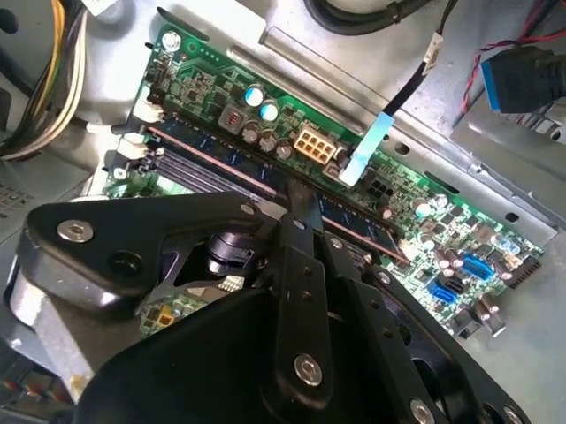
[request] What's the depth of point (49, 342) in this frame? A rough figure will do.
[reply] Point (49, 342) sits about 7 cm away.
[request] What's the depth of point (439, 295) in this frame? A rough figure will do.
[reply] Point (439, 295) sits about 22 cm away.
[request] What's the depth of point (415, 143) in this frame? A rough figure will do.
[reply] Point (415, 143) sits about 19 cm away.
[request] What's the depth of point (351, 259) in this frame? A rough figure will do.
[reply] Point (351, 259) sits about 12 cm away.
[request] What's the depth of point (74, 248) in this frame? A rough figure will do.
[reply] Point (74, 248) sits about 7 cm away.
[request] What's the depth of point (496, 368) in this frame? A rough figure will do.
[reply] Point (496, 368) sits about 21 cm away.
